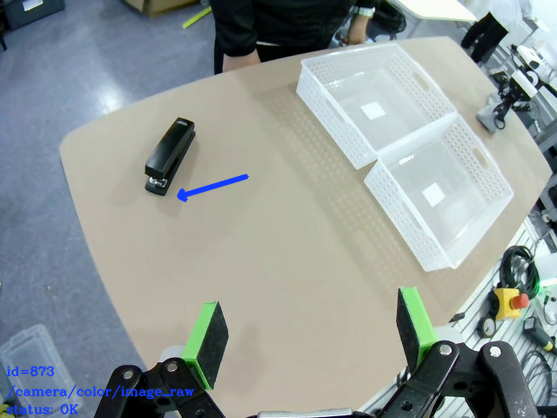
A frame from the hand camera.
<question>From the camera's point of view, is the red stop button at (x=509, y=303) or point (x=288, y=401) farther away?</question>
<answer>The red stop button at (x=509, y=303), by depth.</answer>
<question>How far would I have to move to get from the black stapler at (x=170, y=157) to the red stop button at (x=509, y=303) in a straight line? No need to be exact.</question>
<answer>About 81 cm.</answer>
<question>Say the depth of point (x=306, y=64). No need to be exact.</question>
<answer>Around 51 cm.</answer>
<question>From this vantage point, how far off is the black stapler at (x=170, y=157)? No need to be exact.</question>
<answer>Close to 41 cm.</answer>
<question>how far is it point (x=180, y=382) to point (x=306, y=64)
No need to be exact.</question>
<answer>Around 54 cm.</answer>
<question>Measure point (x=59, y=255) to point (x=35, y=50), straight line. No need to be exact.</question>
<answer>About 158 cm apart.</answer>
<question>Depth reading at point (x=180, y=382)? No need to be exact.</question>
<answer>I'd estimate 9 cm.</answer>
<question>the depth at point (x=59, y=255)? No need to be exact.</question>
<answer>The camera is 117 cm from point (x=59, y=255).</answer>
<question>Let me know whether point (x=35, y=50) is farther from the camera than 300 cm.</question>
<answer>nope</answer>
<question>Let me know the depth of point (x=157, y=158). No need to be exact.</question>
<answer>It's about 40 cm away.</answer>
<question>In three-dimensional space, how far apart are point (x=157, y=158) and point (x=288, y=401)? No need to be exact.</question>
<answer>About 37 cm.</answer>
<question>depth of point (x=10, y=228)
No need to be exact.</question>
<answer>Somewhere near 113 cm.</answer>
